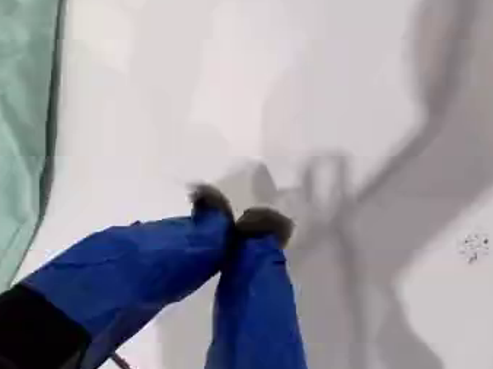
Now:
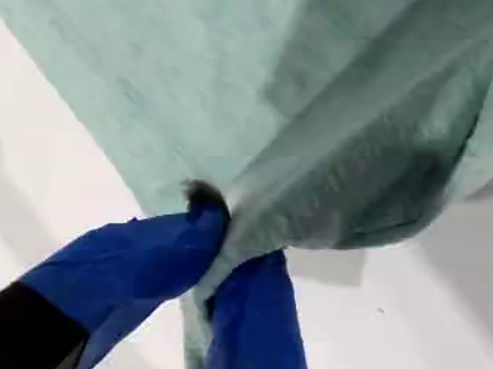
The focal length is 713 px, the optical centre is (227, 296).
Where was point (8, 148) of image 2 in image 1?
out of view
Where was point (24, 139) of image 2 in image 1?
out of view
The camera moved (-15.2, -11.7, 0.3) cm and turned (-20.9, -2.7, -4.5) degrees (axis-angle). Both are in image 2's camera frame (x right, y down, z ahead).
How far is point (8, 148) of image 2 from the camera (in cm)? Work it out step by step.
In image 1: out of view, so can't triangulate
Estimated depth ≈ 33.2 cm
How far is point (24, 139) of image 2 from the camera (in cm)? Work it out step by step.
In image 1: out of view, so can't triangulate
Estimated depth ≈ 32.4 cm
